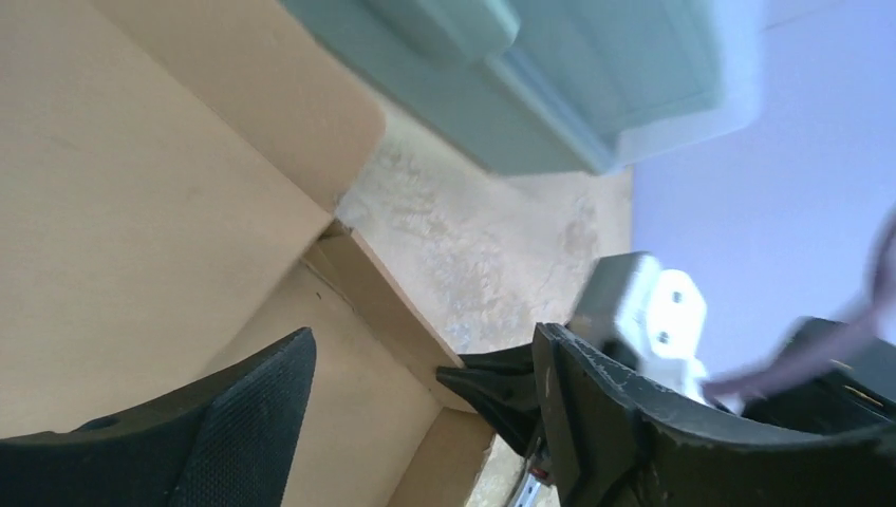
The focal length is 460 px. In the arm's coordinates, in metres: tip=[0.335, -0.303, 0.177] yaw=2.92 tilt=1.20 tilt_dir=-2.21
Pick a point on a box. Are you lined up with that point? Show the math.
Box: pixel (241, 254)
Where the gripper would land if lowered vertically: (244, 333)
Gap right in the picture ≈ -0.024 m
Gap up in the picture ≈ 0.035 m
Picture right, in the arm's axes = (cos(yaw), sin(yaw)) = (cos(2.92), sin(2.92)) = (-0.976, 0.220)
Picture up, in the arm's axes = (-sin(yaw), cos(yaw)) = (-0.220, -0.976)
Move = gap right · picture right + gap up · picture up = -0.024 · (-0.976, 0.220) + 0.035 · (-0.220, -0.976) = (0.016, -0.039) m
Goal = tip + move = (0.335, -0.303) + (0.016, -0.039) = (0.351, -0.342) m
Length of the move = √(0.016² + (-0.039)²) = 0.042 m
Lined up (within 0.02 m)? 0.042 ≥ 0.02, so no
